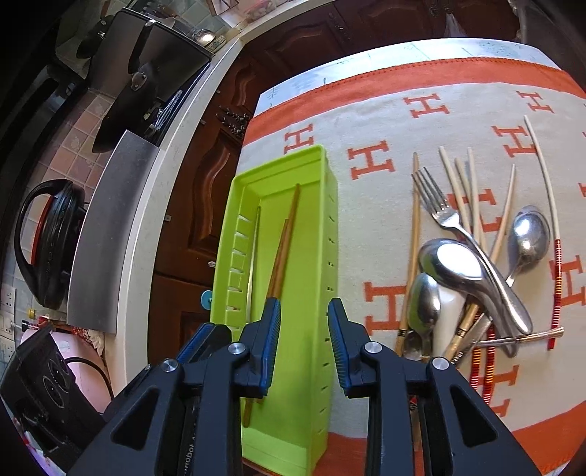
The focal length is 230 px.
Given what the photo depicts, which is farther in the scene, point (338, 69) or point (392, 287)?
point (338, 69)

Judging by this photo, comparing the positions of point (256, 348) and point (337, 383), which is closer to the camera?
point (256, 348)

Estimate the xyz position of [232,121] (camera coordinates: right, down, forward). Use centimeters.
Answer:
(-18.0, -32.9, 48.0)

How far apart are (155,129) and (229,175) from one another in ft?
0.756

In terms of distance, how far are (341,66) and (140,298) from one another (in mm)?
500

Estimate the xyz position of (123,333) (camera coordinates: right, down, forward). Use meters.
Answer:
(-0.247, 0.112, 0.219)

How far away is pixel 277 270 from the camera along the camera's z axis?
0.743 feet

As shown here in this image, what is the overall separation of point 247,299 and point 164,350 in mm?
195

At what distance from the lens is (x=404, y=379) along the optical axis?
2.42 inches

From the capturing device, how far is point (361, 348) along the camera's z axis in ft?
0.266

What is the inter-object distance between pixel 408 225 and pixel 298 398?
0.187m

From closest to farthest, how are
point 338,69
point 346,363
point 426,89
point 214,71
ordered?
1. point 346,363
2. point 426,89
3. point 338,69
4. point 214,71

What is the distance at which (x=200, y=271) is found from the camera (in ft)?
1.240

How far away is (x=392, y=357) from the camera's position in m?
0.075

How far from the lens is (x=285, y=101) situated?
32.5cm

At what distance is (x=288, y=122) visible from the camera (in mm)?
303

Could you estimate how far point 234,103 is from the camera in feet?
1.629
